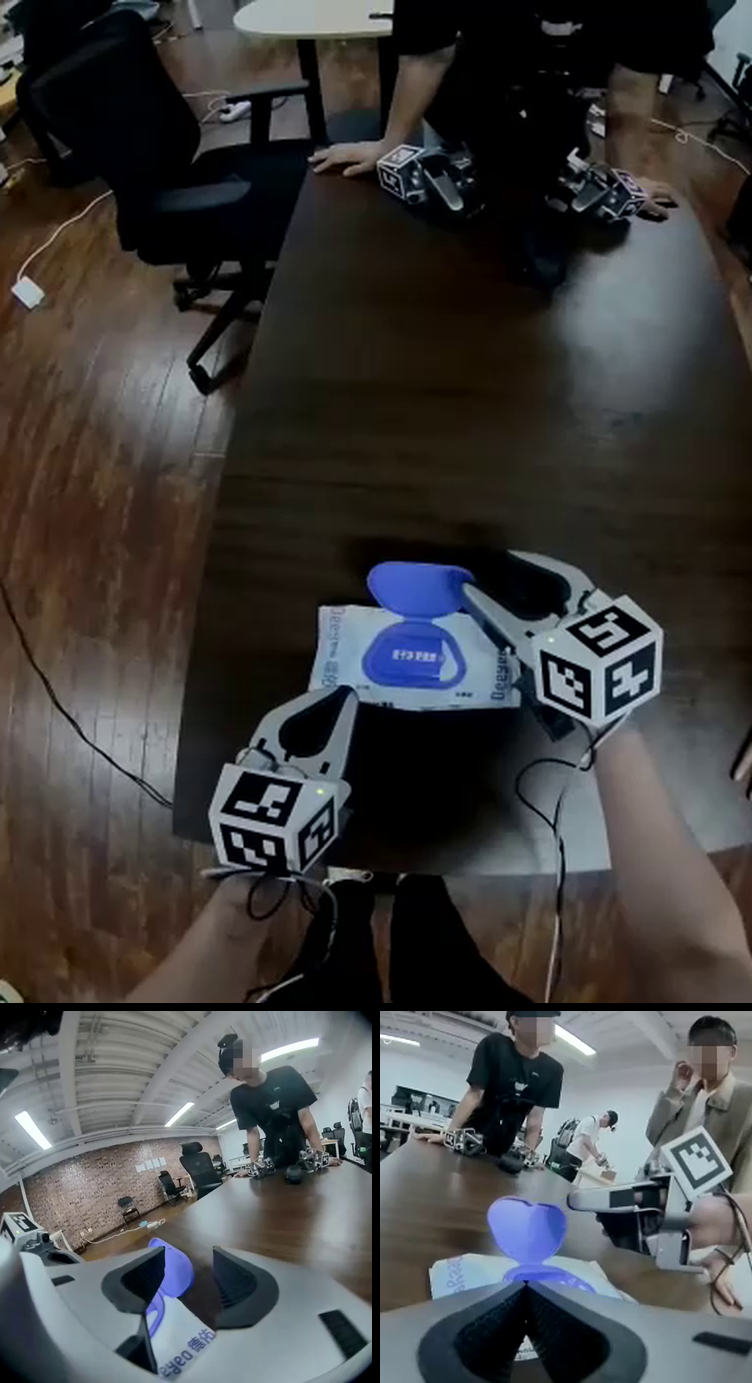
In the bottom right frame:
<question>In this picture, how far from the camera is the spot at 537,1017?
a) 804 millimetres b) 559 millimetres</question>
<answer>b</answer>
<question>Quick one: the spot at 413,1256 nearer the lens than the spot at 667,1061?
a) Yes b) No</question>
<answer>a</answer>
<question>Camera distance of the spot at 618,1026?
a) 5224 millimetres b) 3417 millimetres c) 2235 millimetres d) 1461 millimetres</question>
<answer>c</answer>
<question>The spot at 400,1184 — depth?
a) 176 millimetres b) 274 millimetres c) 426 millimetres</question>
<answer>b</answer>
